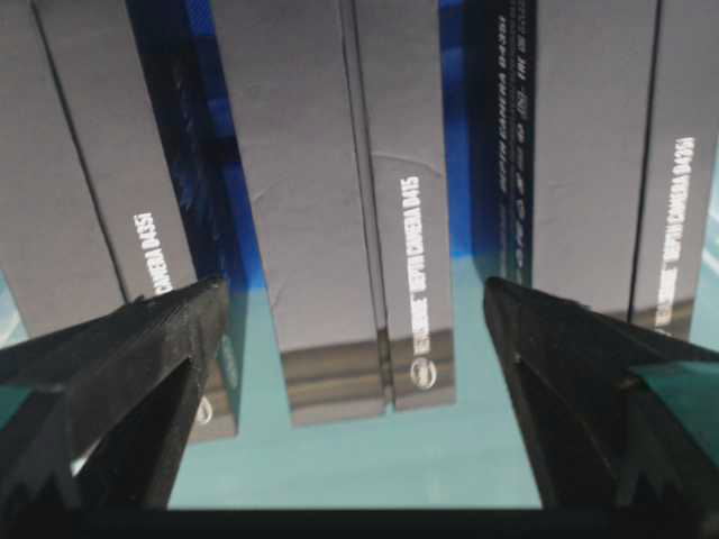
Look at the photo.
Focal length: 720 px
estimated 3D distance, point (378, 435) to point (673, 244):
11.6 centimetres
farther from camera (point (44, 389) vs point (328, 72)):
Point (328, 72)
viewer distance to point (673, 244):
21.3 centimetres
camera range to point (575, 503):
12.0 centimetres
